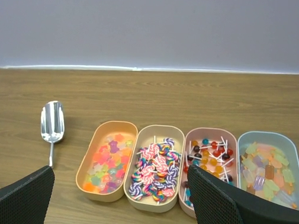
How far does the camera sit from the trays at (102,196)? No need to be exact. Say it as you would aloud.

Forty-four centimetres.

What's the lateral misalignment of the trays at (102,196) relative to the jaws? No need to be exact. Say it as you would aloud.

Left by four centimetres.

